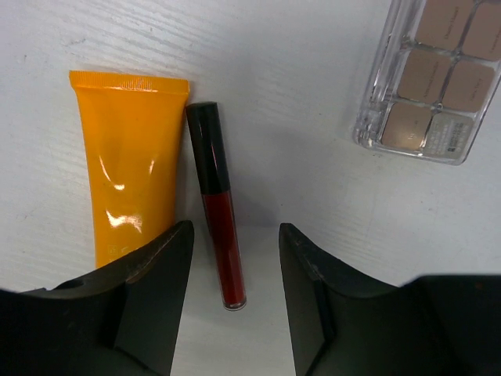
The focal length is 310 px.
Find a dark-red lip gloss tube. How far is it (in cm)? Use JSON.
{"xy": [202, 115], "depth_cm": 12.2}
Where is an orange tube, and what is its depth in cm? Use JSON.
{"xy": [131, 113], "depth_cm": 12.0}
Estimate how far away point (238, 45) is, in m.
0.12
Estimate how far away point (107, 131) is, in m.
0.12
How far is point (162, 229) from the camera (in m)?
0.14
